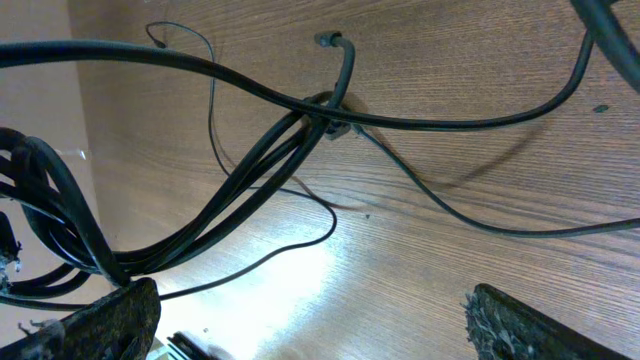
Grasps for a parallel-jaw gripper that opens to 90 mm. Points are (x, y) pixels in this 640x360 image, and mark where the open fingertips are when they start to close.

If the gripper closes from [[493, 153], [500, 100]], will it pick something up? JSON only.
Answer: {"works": false, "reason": "misses"}

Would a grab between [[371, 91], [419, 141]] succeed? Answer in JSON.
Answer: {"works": true}

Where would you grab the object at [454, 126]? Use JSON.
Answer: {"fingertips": [[397, 89], [412, 140]]}

